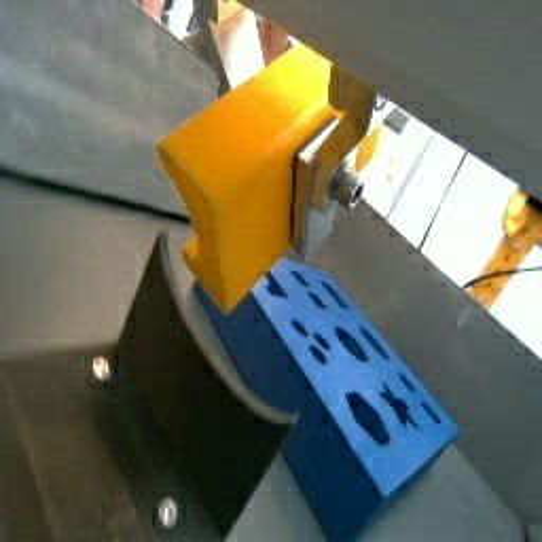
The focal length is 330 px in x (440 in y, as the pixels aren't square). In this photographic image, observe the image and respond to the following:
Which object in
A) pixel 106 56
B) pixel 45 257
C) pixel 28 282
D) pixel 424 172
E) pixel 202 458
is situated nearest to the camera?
pixel 202 458

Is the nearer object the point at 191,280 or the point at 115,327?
the point at 115,327

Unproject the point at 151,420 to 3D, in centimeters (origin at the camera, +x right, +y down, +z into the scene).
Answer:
(-6.8, 6.7, 19.8)

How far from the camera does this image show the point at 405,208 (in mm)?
1971

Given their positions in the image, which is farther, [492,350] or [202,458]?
[492,350]

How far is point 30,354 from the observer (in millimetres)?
182

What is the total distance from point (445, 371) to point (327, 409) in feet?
1.139

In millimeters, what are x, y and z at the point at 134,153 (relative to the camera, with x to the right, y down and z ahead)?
(-156, -105, 393)

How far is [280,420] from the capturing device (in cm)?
15.8

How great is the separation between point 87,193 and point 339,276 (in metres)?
0.404

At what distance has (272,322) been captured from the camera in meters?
0.278

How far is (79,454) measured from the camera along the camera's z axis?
161 millimetres

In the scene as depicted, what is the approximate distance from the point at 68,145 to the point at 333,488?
33.5 centimetres

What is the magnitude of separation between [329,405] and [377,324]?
13.23 inches

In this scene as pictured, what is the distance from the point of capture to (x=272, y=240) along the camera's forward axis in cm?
13.0

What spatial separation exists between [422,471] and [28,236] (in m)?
0.372

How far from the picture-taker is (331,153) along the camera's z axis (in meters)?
0.108

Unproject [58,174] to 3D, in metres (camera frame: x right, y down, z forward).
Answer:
(-0.199, -0.069, 0.315)

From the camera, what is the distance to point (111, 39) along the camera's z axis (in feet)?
1.272

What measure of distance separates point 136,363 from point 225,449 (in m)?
0.079

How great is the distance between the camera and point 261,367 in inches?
11.04

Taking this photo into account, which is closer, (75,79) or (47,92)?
(47,92)

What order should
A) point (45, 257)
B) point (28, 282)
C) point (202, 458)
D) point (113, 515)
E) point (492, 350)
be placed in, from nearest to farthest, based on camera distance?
1. point (113, 515)
2. point (202, 458)
3. point (28, 282)
4. point (45, 257)
5. point (492, 350)
